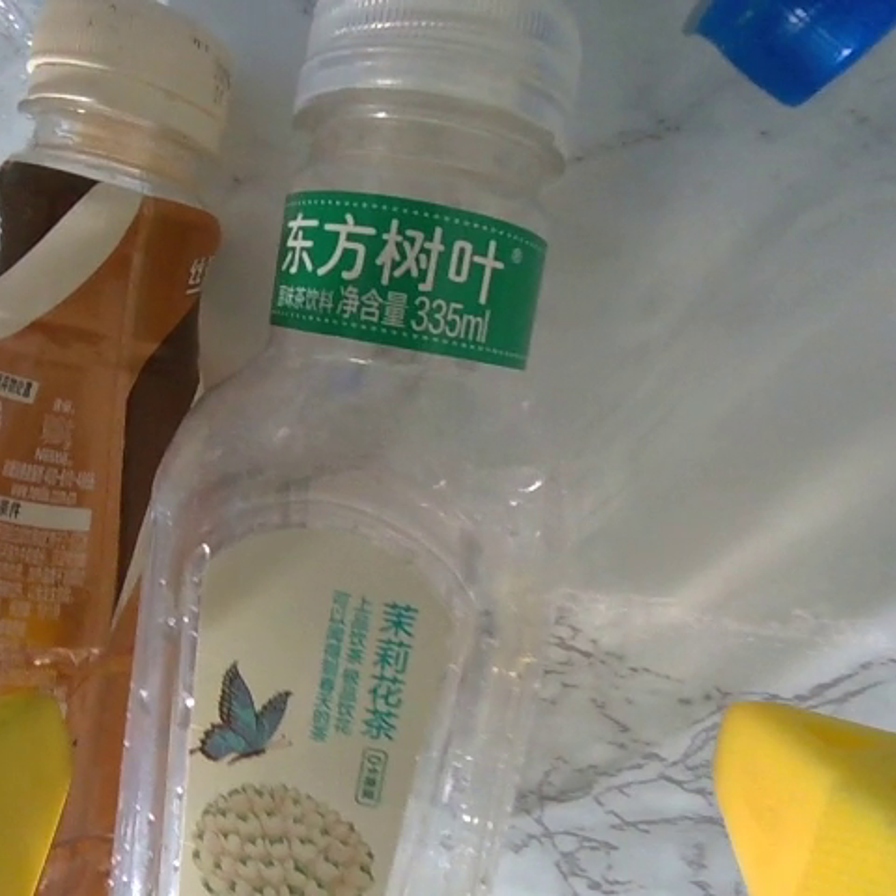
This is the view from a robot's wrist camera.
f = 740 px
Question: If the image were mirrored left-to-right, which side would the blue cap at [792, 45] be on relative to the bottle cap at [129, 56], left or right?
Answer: left

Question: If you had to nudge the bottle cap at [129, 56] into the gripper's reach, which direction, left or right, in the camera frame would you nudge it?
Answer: right

